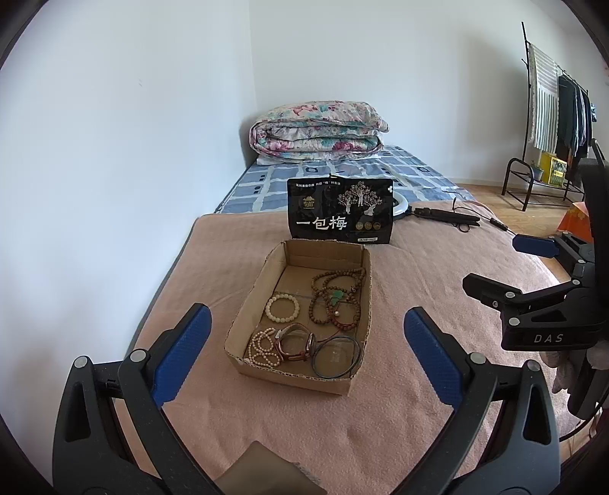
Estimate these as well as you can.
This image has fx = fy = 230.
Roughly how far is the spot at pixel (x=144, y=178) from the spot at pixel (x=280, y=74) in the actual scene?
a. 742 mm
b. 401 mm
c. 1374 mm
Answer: c. 1374 mm
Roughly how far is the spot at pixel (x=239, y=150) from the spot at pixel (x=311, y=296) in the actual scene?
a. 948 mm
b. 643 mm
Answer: a. 948 mm
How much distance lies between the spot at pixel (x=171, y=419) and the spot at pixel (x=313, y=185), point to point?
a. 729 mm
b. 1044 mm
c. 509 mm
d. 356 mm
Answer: c. 509 mm
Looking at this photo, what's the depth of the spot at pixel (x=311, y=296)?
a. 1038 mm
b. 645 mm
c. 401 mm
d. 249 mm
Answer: c. 401 mm
